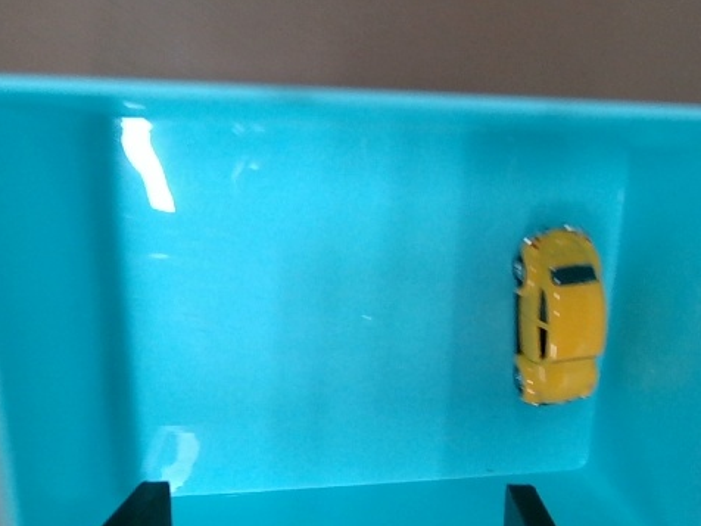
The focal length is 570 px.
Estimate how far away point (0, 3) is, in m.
0.266
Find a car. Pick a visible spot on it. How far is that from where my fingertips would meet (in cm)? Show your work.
Where the fingertips would meet: pixel (339, 496), depth ~ 16.4 cm
Car: pixel (558, 314), depth ~ 30.1 cm
Forward = object depth - fingertip depth = 30.1 - 16.4 = 13.7 cm
Right of the fingertips ~ 10.7 cm
Down from the fingertips ~ -4.4 cm
Distance = sqrt(forward**2 + right**2 + down**2) = sqrt(13.7**2 + 10.7**2 + (-4.4)**2) = 17.9 cm
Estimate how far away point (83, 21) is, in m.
0.272
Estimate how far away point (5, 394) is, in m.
0.221
